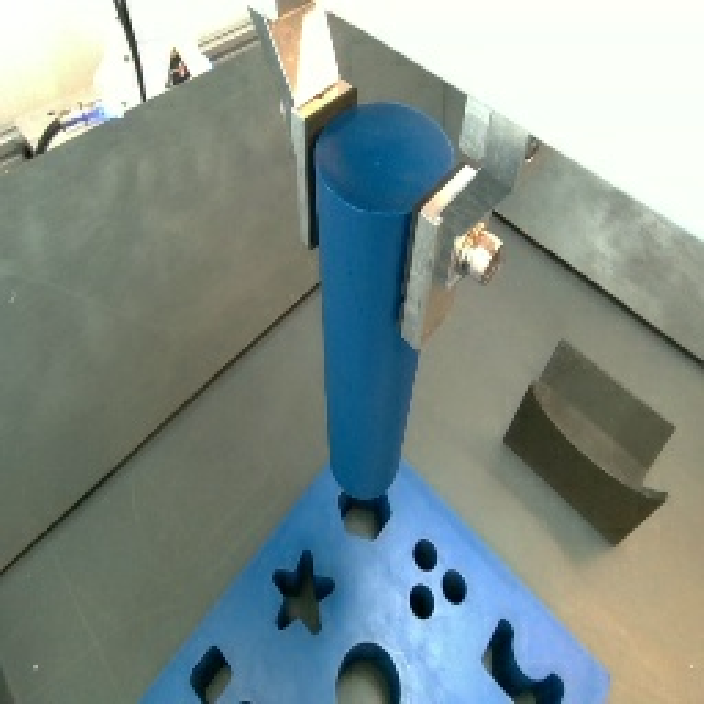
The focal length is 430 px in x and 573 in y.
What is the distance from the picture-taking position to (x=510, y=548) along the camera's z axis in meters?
0.390

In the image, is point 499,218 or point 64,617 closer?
point 64,617

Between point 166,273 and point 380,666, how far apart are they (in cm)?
33.4

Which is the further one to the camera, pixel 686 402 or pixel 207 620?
pixel 686 402

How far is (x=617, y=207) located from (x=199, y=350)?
499mm

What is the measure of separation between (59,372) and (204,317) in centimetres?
13.7

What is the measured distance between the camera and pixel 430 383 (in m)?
0.474

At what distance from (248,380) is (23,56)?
496 millimetres

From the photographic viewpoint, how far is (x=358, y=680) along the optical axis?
1.090 ft

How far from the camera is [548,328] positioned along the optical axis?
1.707 ft

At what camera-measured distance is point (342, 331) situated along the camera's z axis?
0.499 ft

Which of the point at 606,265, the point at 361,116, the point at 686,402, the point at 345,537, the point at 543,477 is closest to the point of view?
the point at 361,116

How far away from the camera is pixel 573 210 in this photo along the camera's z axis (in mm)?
547

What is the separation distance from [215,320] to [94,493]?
0.170 m

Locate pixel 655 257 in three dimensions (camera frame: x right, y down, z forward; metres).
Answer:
(0.364, -0.086, 0.498)

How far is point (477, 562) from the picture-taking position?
0.333 m

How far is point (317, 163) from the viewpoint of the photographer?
127 millimetres

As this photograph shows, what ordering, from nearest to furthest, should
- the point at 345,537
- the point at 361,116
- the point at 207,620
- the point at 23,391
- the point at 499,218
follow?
the point at 361,116 < the point at 207,620 < the point at 345,537 < the point at 23,391 < the point at 499,218

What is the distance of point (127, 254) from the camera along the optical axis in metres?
0.409

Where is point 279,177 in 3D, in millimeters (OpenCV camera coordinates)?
(-75, -155, 499)

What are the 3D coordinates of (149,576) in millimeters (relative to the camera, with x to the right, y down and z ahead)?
(-166, 142, 366)

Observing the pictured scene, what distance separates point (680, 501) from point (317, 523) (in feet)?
1.173

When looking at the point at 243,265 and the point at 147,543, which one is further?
the point at 243,265
